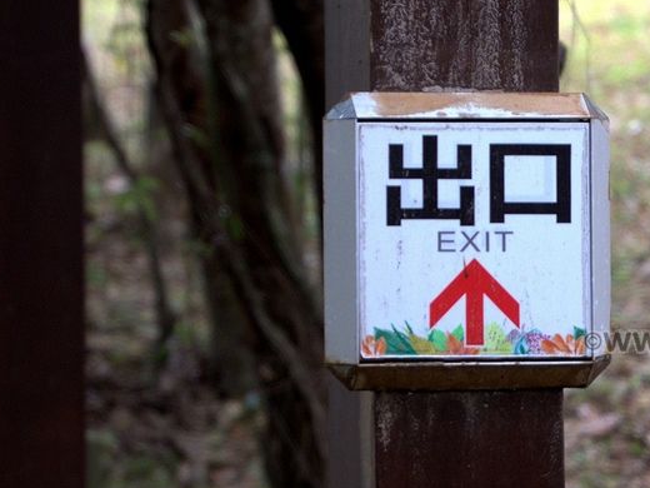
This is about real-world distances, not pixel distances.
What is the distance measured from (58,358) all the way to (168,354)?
3.10 m

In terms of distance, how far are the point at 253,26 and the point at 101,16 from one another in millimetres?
7303

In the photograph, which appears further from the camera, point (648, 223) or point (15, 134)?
point (648, 223)

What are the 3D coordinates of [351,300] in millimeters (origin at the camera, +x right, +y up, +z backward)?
(30, -64, -1705)

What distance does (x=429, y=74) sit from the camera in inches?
69.5

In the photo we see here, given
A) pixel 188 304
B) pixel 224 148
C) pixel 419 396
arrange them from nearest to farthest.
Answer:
pixel 419 396
pixel 224 148
pixel 188 304

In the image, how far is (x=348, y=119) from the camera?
169 centimetres

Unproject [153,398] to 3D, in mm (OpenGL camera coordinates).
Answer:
(-754, -677, -6656)

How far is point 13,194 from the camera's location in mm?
3749

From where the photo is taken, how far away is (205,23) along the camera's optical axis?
500cm

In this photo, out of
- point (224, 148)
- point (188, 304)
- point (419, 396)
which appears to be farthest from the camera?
point (188, 304)

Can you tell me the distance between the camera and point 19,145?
3.76 meters

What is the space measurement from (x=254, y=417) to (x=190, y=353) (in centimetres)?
78

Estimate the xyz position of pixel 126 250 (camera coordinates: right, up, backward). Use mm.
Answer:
(-1100, -38, -8418)

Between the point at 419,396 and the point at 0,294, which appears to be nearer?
the point at 419,396

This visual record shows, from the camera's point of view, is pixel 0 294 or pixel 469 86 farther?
pixel 0 294

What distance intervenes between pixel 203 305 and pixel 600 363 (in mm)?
5492

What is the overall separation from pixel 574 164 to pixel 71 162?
7.53 ft

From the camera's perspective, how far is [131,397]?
6.66m

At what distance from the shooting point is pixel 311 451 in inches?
186

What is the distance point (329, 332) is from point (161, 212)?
558cm

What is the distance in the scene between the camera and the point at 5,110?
374cm

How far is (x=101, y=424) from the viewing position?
20.8 ft
